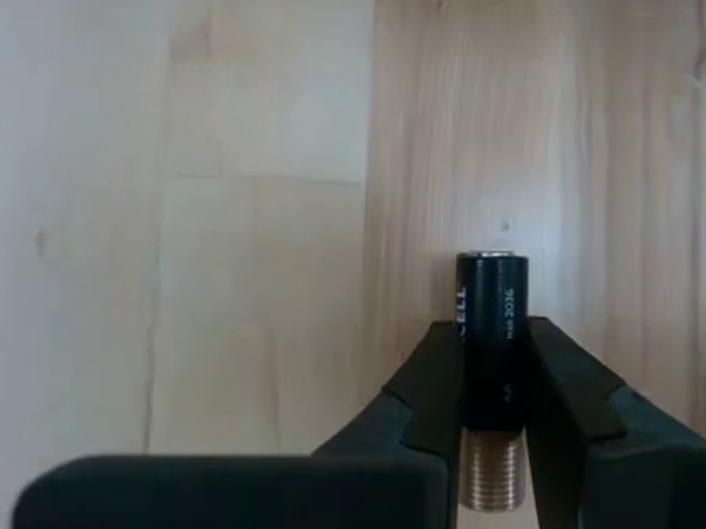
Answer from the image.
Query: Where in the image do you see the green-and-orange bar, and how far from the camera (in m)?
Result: I don't see the green-and-orange bar anywhere in the frame.
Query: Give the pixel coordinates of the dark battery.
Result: (x=491, y=334)
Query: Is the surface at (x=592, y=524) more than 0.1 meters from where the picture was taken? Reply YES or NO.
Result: NO
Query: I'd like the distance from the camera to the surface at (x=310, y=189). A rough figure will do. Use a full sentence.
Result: The range from the camera to the surface at (x=310, y=189) is 0.11 meters.
